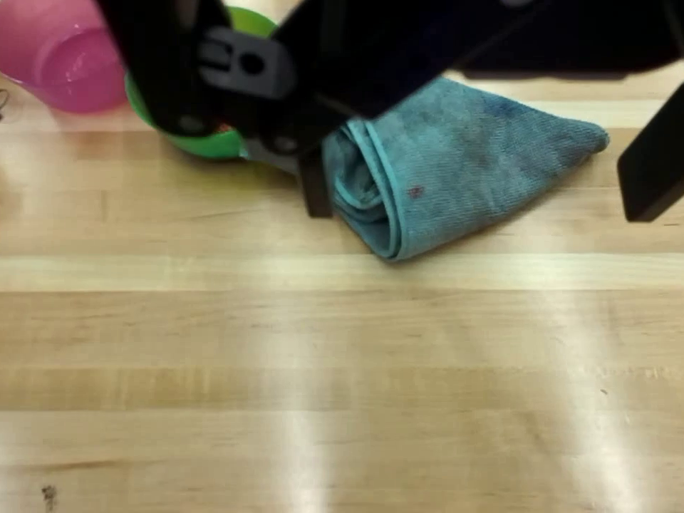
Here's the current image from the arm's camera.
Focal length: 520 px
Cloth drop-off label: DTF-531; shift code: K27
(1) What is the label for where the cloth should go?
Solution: The cloth should go to DTF-531.
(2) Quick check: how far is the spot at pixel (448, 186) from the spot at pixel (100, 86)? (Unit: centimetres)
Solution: ~24.8 cm
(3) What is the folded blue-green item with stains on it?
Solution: It looks like a cloth or small towel.
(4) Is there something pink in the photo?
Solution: Yes, there is a pink, see-through container near the top left corner.
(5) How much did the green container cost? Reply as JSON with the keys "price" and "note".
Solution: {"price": null, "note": "The photo can't show what the green container cost."}
